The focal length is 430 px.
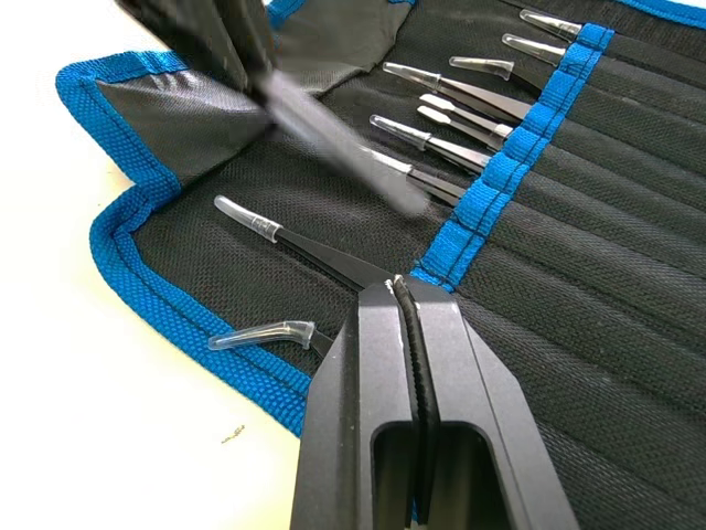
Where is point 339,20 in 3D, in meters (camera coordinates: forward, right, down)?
(0.202, -0.006, -0.113)

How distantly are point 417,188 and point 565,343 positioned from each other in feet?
0.205

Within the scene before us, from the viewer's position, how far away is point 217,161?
144 mm

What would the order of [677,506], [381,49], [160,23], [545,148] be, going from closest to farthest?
[677,506]
[160,23]
[545,148]
[381,49]

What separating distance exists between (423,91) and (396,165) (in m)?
0.048

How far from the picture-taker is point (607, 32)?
19.3 centimetres

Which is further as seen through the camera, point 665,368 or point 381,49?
point 381,49

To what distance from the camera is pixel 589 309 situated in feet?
0.371

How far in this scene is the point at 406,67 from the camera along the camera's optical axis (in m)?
0.185

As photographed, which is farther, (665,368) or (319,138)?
(319,138)

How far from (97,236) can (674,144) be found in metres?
0.197

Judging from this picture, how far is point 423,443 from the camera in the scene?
0.060 meters

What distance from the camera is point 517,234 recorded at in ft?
0.424

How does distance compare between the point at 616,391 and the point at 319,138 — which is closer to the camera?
the point at 616,391

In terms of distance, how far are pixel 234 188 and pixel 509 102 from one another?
0.361 ft

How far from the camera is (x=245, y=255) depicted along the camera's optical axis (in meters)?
0.125

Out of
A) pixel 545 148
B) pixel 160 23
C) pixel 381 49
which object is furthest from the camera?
pixel 381 49

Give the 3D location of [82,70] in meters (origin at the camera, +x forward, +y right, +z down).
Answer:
(0.139, -0.087, -0.062)

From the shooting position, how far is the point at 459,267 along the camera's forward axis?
123 mm

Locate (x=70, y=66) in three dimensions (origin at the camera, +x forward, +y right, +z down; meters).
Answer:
(0.138, -0.090, -0.062)

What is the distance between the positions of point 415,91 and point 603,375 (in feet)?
0.413

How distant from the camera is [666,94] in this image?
0.172 metres

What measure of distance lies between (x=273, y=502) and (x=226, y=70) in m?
0.116
